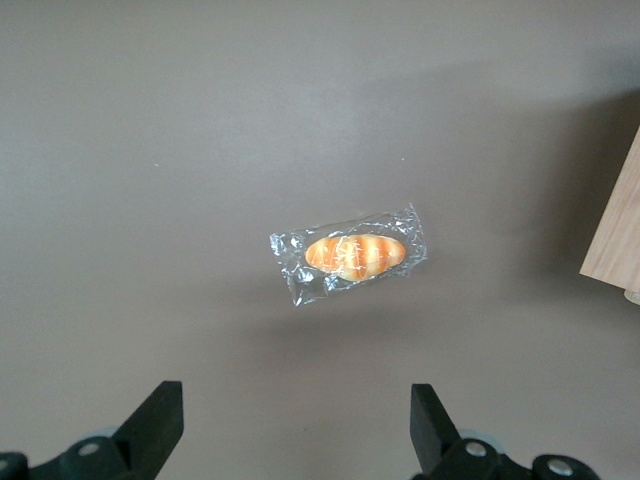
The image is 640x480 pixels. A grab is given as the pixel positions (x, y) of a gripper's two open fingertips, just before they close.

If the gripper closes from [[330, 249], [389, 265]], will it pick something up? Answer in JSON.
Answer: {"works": false, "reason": "too_narrow"}

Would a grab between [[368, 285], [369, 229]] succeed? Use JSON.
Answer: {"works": true}

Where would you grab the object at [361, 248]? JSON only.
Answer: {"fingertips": [[354, 227], [366, 287]]}

